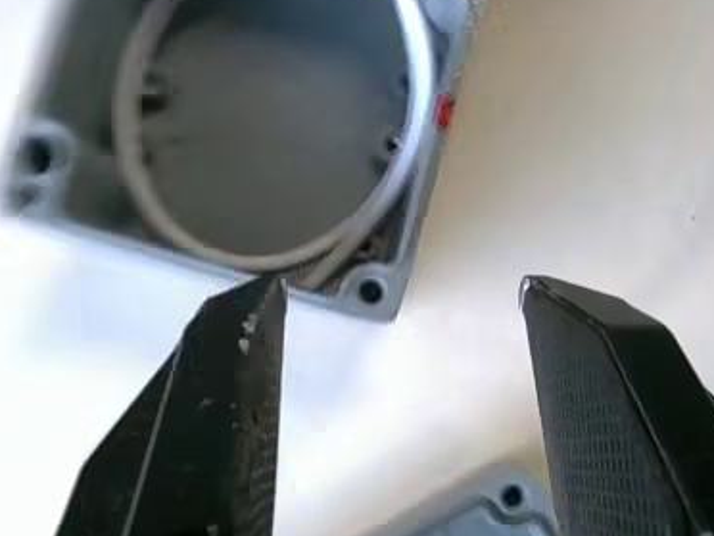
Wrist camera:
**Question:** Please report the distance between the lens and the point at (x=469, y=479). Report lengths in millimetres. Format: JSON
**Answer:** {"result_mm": 169}

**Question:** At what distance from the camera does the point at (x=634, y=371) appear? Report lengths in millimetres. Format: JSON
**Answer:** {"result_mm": 71}

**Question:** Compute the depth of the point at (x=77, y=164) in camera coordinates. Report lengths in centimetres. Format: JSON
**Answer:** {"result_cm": 13.9}

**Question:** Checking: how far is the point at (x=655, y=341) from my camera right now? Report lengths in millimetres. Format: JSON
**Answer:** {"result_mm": 76}

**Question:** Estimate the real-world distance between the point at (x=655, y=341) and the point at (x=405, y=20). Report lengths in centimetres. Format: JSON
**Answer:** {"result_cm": 9.0}

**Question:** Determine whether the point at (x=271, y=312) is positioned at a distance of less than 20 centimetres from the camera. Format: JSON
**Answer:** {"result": true}

